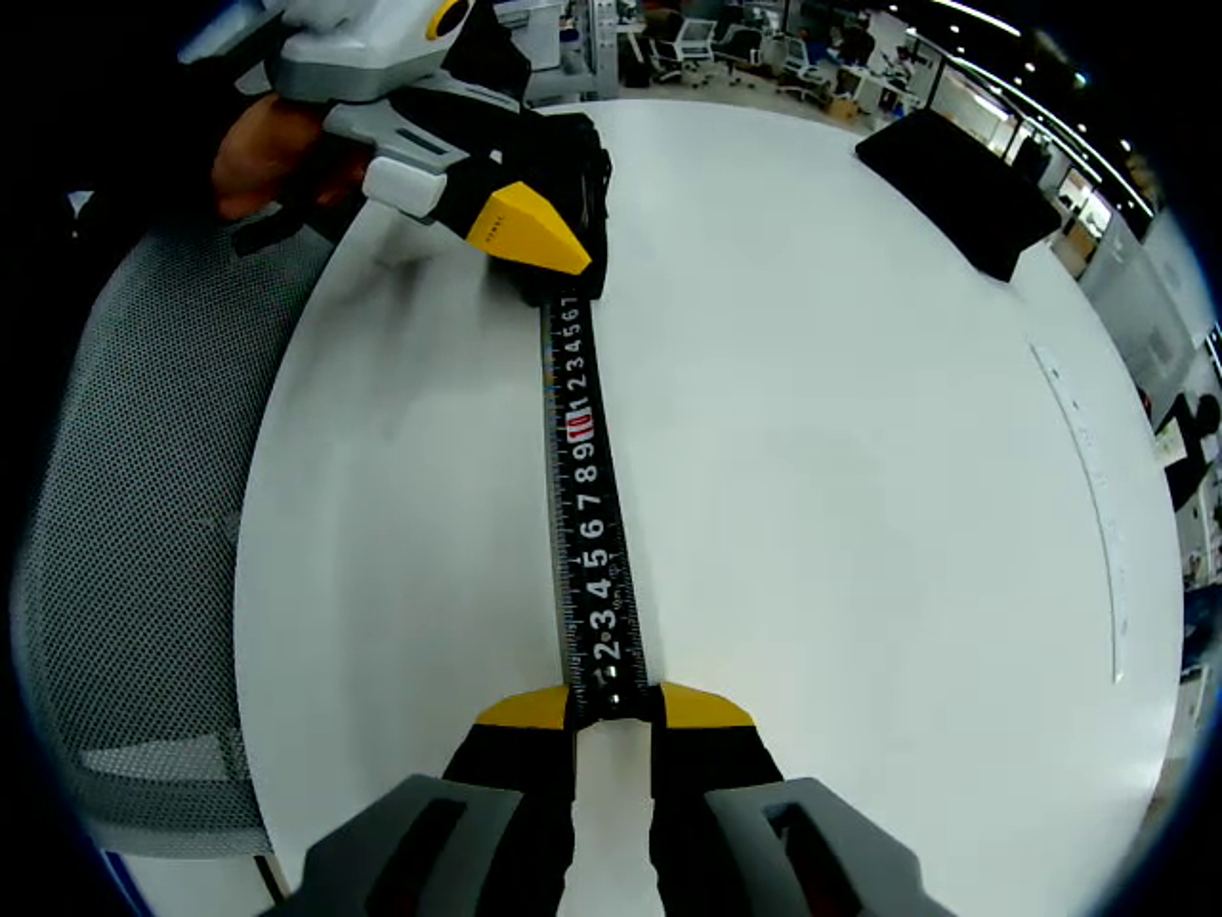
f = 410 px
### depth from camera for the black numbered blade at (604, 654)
The camera sees the black numbered blade at (604, 654) at a depth of 4.3in.

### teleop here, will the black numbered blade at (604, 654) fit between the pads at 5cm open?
yes

